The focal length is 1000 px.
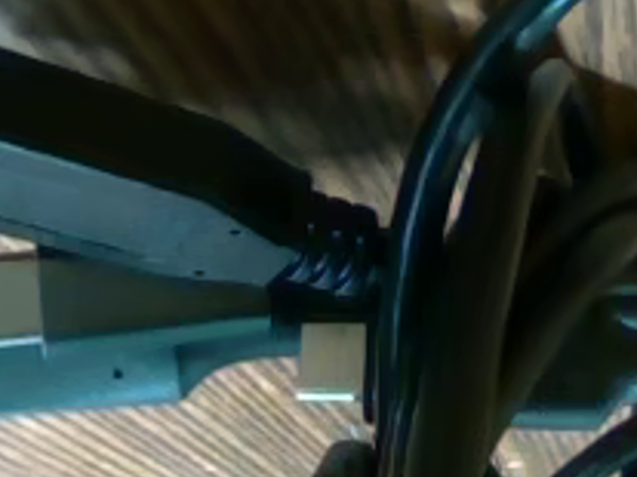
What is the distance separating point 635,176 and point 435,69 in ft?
0.078

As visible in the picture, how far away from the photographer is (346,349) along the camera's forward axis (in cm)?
9.9

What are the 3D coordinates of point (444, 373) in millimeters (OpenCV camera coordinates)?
(10, 10, 78)

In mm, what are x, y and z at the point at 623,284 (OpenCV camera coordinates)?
(33, 5, 105)

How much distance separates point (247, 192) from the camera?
0.088 meters

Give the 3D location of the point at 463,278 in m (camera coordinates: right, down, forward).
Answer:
(0.012, 0.003, 0.081)

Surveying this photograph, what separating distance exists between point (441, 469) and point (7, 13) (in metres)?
0.053

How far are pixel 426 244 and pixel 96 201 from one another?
2.9cm

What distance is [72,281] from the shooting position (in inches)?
3.86

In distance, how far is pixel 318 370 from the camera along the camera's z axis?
9.9 cm

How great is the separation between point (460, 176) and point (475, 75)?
0.016 metres

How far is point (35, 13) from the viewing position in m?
0.089

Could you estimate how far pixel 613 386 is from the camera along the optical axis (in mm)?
103

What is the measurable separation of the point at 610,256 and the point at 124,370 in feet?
0.159

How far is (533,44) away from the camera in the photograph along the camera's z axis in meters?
0.086

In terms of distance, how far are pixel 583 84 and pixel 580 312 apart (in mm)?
24

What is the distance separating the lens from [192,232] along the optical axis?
0.088 m

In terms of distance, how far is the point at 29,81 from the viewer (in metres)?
0.082
